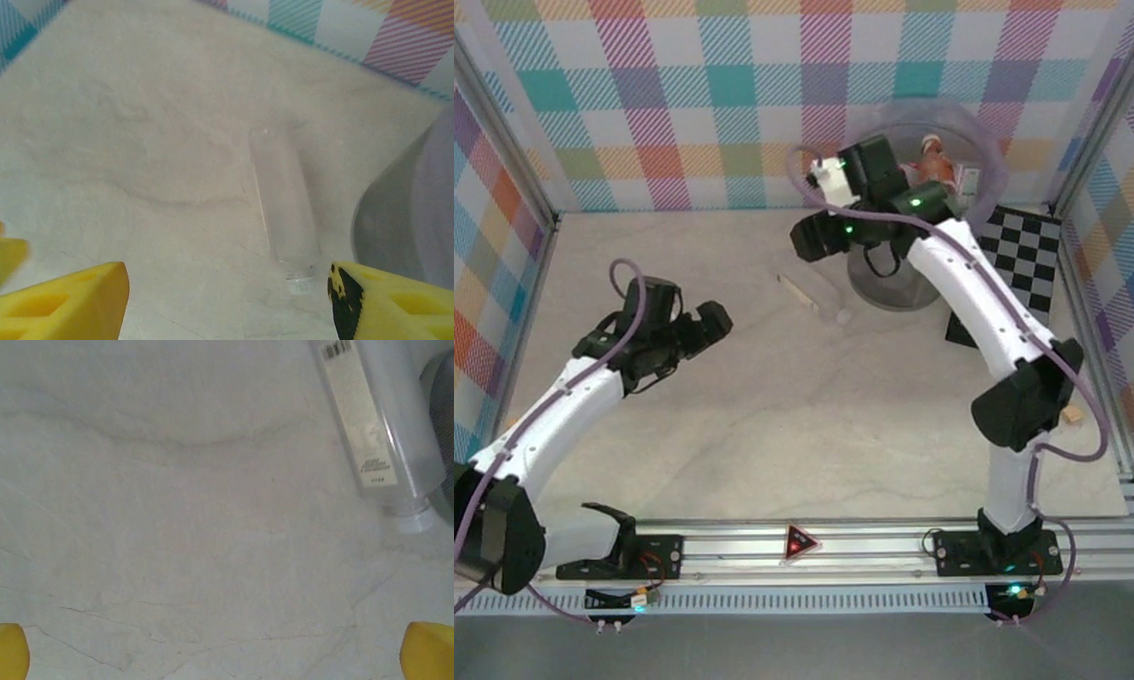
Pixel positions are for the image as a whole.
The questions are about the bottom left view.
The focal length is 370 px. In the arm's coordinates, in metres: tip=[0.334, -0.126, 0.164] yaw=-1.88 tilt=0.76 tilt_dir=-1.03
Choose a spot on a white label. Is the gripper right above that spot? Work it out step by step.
White label: pixel (356, 411)
Where the gripper would land: (80, 583)
Gap right in the image ~ 0.206 m
Gap up in the image ~ 0.127 m
Image right, in the arm's axes = (cos(yaw), sin(yaw)) = (cos(-1.88), sin(-1.88)) = (-0.304, -0.953)
Image up, in the arm's axes = (-sin(yaw), cos(yaw)) = (0.953, -0.304)
Move = gap right * image right + gap up * image up = 0.206 * (-0.304, -0.953) + 0.127 * (0.953, -0.304) = (0.058, -0.235) m
New position = tip + move = (0.334, -0.126) + (0.058, -0.235) = (0.392, -0.361) m
Length of the move = sqrt(0.058**2 + (-0.235)**2) = 0.242 m
Lined up (within 0.02 m)? 0.242 >= 0.02, so no
